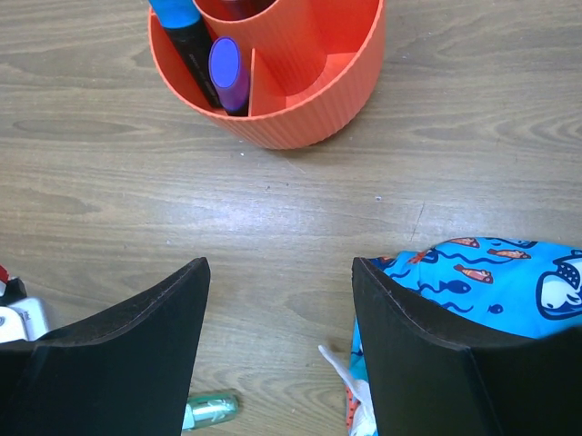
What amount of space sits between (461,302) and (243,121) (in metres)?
0.173

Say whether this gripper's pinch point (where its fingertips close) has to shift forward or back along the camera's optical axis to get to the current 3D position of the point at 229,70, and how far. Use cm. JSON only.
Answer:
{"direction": "forward", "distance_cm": 2.3}

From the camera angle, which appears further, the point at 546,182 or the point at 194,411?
the point at 194,411

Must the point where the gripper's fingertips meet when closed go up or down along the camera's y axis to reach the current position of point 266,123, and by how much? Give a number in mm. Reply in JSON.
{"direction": "up", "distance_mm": 77}

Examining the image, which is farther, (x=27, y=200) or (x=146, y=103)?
(x=27, y=200)

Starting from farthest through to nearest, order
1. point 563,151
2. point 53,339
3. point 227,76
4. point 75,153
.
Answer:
point 75,153 → point 563,151 → point 227,76 → point 53,339

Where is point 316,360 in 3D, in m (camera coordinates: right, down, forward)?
(0.018, 0.110, 0.278)

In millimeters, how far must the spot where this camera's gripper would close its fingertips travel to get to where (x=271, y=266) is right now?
147

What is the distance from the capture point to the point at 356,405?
0.254 metres

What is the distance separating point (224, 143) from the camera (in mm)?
314

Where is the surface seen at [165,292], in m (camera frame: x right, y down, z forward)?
(-0.038, 0.021, 0.106)

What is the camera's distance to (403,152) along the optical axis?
275mm

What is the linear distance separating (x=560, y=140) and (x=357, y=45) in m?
0.157

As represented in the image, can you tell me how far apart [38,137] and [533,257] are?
457 millimetres

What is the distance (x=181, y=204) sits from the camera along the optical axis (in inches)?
12.60

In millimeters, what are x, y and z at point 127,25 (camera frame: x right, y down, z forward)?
(-165, -194, 353)

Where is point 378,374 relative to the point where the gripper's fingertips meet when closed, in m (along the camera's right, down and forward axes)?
(0.032, 0.027, -0.043)

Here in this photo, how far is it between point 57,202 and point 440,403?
398 mm

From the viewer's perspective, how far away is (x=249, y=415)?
288mm

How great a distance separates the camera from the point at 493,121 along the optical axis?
0.260m

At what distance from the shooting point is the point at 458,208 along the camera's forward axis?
0.857ft

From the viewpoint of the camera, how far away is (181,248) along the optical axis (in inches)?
12.46

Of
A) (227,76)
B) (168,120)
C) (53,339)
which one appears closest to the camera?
(53,339)

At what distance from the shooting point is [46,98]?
371 millimetres

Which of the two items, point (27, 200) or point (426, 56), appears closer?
point (426, 56)

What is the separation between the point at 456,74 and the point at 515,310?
17.5 cm

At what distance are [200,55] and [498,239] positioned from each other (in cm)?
23.5
